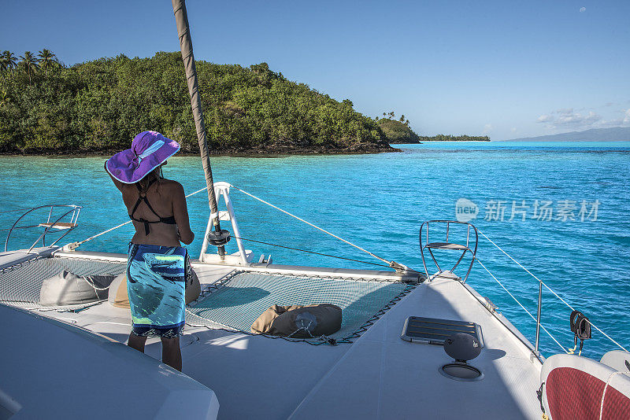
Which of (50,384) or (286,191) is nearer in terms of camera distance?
(50,384)

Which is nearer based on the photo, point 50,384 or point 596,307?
point 50,384

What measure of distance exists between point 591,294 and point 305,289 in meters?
8.14

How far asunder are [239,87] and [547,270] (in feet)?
196

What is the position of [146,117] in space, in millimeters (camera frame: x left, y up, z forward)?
(21776, 11984, 53906)

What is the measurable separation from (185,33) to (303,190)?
2217 centimetres

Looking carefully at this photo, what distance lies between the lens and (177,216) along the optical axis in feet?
6.60

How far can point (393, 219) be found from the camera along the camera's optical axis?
1784cm

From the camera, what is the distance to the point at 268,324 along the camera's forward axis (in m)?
3.33

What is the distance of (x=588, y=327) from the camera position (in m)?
2.17

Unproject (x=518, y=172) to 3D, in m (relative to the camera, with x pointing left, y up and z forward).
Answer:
(-19.64, 3.61, 40.16)

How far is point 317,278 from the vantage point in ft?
14.9

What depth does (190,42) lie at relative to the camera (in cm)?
299

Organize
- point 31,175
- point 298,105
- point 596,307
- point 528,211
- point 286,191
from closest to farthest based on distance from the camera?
1. point 596,307
2. point 528,211
3. point 286,191
4. point 31,175
5. point 298,105

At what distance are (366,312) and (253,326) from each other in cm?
98

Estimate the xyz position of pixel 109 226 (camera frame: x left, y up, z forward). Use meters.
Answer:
(8.10, -0.67, 16.38)

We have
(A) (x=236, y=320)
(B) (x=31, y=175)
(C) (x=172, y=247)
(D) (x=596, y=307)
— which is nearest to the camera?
(C) (x=172, y=247)

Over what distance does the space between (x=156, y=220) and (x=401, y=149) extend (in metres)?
76.3

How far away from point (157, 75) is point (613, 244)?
63.5m

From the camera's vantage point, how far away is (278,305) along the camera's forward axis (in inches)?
143

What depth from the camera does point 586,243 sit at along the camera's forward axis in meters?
13.5

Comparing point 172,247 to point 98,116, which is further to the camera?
point 98,116

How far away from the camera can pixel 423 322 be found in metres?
3.08
